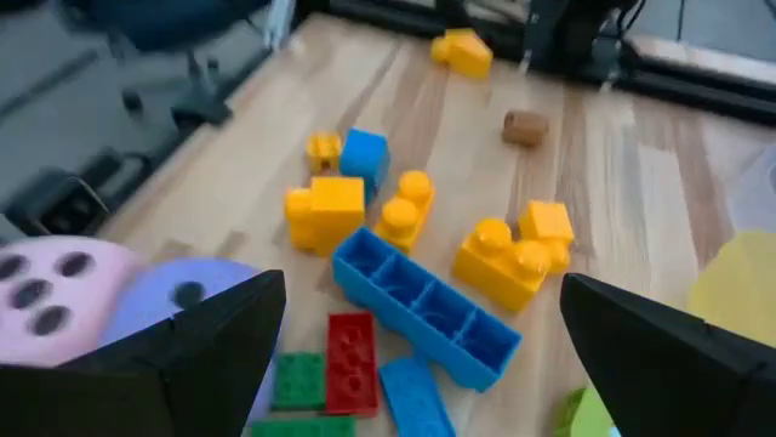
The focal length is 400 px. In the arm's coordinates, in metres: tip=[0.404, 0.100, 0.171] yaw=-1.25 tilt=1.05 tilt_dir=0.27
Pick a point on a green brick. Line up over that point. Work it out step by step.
Green brick: pixel (300, 382)
Spot straight below the gripper: (378, 429)
Gap right in the picture ~ -0.052 m
Gap up in the picture ~ 0.021 m
Picture right, in the arm's axes = (cos(yaw), sin(yaw)) = (cos(-1.25), sin(-1.25)) = (0.315, -0.949)
Picture up, in the arm's axes = (-sin(yaw), cos(yaw)) = (0.949, 0.315)
Move = gap right * picture right + gap up * picture up = -0.052 * (0.315, -0.949) + 0.021 * (0.949, 0.315) = (0.004, 0.056) m
New position = tip + move = (0.404, 0.100) + (0.004, 0.056) = (0.408, 0.156) m
Distance to move = sqrt(0.004**2 + 0.056**2) = 0.056 m
Lined up already (within 0.02 m)? 0.056 >= 0.02, so no
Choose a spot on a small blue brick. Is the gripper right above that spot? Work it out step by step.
Small blue brick: pixel (416, 404)
Spot straight below the gripper: (378, 429)
Gap right in the picture ~ 0.023 m
Gap up in the picture ~ 0.012 m
Picture right, in the arm's axes = (cos(yaw), sin(yaw)) = (cos(-1.25), sin(-1.25)) = (0.315, -0.949)
Picture up, in the arm's axes = (-sin(yaw), cos(yaw)) = (0.949, 0.315)
Move = gap right * picture right + gap up * picture up = 0.023 * (0.315, -0.949) + 0.012 * (0.949, 0.315) = (0.019, -0.018) m
New position = tip + move = (0.404, 0.100) + (0.019, -0.018) = (0.423, 0.082) m
Distance to move = sqrt(0.019**2 + (-0.018)**2) = 0.026 m
Lined up (within 0.02 m)? 0.026 >= 0.02, so no
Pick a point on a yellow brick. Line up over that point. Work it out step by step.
Yellow brick: pixel (405, 210)
Spot straight below the gripper: (378, 429)
Gap right in the picture ~ 0.013 m
Gap up in the picture ~ 0.138 m
Picture right, in the arm's axes = (cos(yaw), sin(yaw)) = (cos(-1.25), sin(-1.25)) = (0.315, -0.949)
Picture up, in the arm's axes = (-sin(yaw), cos(yaw)) = (0.949, 0.315)
Move = gap right * picture right + gap up * picture up = 0.013 * (0.315, -0.949) + 0.138 * (0.949, 0.315) = (0.135, 0.031) m
New position = tip + move = (0.404, 0.100) + (0.135, 0.031) = (0.539, 0.131) m
Distance to move = sqrt(0.135**2 + 0.031**2) = 0.139 m
Lined up already (within 0.02 m)? 0.139 >= 0.02, so no
